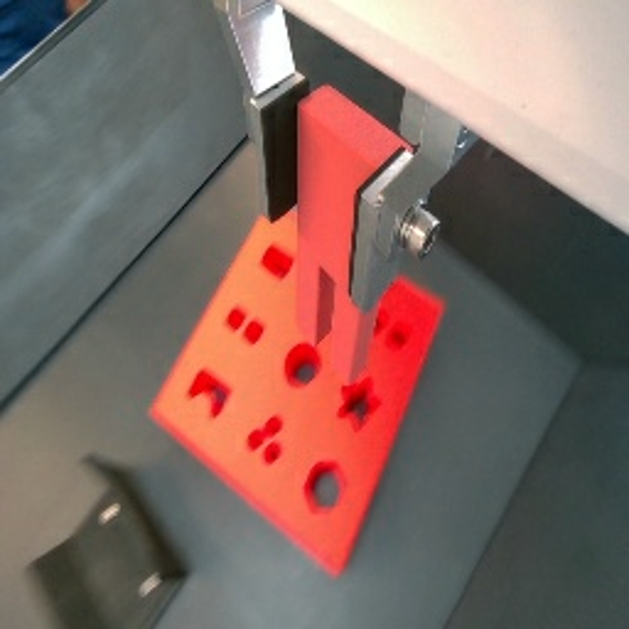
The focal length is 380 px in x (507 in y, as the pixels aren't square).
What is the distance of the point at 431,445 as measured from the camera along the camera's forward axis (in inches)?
16.28

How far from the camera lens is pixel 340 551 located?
1.133 ft

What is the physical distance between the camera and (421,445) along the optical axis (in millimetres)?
415

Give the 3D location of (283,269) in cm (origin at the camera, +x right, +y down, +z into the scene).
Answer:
(-2.9, -4.2, 47.7)

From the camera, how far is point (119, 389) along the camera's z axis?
47.2 centimetres

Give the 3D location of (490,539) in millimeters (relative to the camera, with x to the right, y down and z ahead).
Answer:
(183, 169, 380)

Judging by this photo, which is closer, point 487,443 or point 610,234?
point 610,234

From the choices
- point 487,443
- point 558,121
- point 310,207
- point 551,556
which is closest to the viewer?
point 558,121

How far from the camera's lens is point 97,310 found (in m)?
0.51

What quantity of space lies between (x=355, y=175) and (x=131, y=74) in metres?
0.50

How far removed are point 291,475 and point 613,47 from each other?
35.4 centimetres

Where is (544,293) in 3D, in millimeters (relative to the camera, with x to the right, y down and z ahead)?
(261, -17, 419)

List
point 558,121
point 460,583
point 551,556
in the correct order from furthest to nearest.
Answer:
point 460,583, point 551,556, point 558,121

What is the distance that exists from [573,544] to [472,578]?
0.09 metres

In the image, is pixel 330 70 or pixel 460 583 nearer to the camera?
pixel 460 583

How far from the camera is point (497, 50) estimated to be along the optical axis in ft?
0.21

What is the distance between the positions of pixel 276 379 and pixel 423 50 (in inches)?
13.62

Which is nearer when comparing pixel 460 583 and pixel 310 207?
pixel 310 207

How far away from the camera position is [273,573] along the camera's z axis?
39.0cm

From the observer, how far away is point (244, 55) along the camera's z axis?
118mm

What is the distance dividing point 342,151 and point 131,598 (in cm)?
41.8

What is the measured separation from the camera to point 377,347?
0.40 metres

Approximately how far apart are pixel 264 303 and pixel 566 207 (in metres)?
0.31
